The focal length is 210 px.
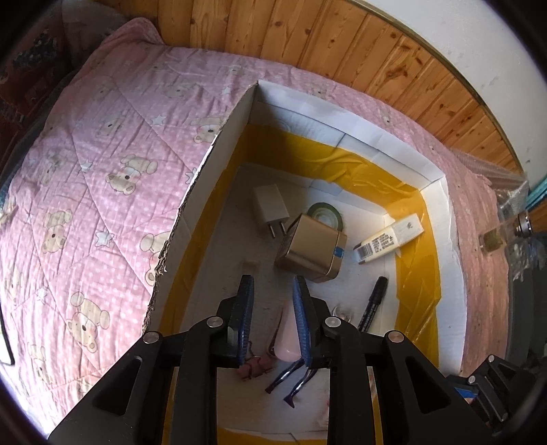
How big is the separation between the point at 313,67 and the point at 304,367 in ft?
1.849

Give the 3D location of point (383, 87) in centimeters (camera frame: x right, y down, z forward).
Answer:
(28.1, -34.8, 38.8)

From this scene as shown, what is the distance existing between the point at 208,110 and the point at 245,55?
0.250 metres

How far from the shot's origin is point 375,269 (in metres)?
0.243

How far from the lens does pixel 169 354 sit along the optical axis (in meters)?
0.063

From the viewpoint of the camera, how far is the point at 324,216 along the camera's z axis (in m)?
0.245

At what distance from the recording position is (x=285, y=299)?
8.08 inches

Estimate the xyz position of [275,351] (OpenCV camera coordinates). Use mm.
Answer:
(4, 104, 154)

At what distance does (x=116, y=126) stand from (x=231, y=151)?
232 millimetres

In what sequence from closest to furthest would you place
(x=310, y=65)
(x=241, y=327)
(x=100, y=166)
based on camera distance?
1. (x=241, y=327)
2. (x=100, y=166)
3. (x=310, y=65)

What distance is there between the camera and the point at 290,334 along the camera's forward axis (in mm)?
157

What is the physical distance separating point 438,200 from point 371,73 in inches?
15.23

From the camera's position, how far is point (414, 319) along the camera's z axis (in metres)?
0.171

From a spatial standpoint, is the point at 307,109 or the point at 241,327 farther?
the point at 307,109

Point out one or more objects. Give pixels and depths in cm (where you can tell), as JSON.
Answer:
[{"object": "white charger", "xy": [272, 205], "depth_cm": 21.7}, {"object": "green tape roll", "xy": [325, 214], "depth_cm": 24.6}, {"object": "gold tin", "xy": [311, 250], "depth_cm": 18.1}, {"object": "small glass bottle", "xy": [492, 240]}, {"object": "cardboard box", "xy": [342, 137], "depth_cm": 17.7}, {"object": "pink quilt", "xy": [120, 154], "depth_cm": 21.7}]

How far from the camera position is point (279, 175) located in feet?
0.807

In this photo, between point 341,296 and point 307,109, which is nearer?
point 307,109

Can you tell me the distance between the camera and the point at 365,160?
19.5cm
